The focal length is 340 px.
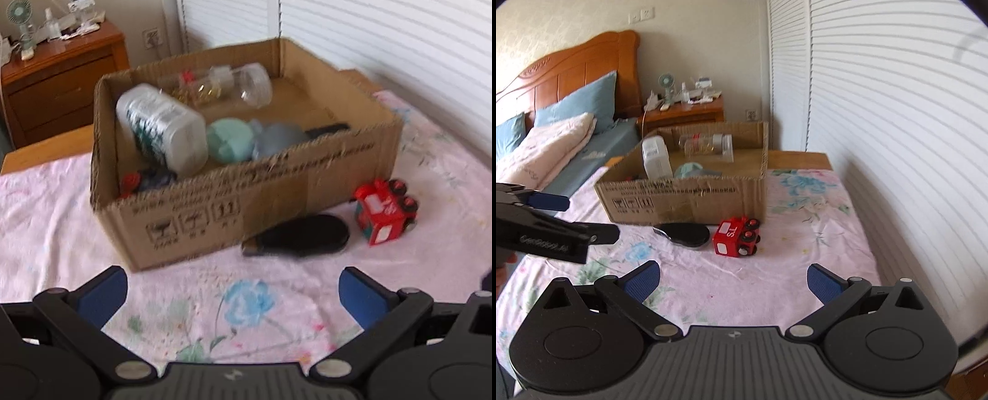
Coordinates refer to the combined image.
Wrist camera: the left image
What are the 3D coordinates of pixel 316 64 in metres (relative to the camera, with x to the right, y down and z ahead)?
(0.084, -0.157, 0.369)

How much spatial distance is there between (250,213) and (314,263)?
2.52 inches

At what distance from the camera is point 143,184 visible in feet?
0.866

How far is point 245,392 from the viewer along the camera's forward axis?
5.4cm

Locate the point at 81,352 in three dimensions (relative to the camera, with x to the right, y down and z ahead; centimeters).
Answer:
(-3.6, 3.4, 6.4)

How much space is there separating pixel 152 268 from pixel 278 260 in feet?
0.330

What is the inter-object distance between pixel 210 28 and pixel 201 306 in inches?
46.10

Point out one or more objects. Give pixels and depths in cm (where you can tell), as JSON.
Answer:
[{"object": "clear jar", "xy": [237, 89]}, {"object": "cardboard box", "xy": [260, 197], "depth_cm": 25.0}, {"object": "wooden nightstand", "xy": [59, 82], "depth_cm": 93.0}, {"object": "white bottle", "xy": [161, 128], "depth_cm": 26.7}, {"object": "green round case", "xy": [229, 139], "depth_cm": 31.1}, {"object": "red toy train", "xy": [385, 211], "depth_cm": 25.7}]

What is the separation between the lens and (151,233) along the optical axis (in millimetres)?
233

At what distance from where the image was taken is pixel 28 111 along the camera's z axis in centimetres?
91.9

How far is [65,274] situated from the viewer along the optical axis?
26.1 cm

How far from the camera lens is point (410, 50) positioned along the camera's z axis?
0.486 metres

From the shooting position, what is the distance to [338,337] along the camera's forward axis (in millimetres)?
216

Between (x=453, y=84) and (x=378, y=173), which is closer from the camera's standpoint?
(x=378, y=173)

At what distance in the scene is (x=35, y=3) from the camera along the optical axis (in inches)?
39.14

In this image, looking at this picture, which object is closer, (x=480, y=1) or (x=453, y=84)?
(x=480, y=1)

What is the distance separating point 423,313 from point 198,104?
375 millimetres

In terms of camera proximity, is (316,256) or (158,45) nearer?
(316,256)
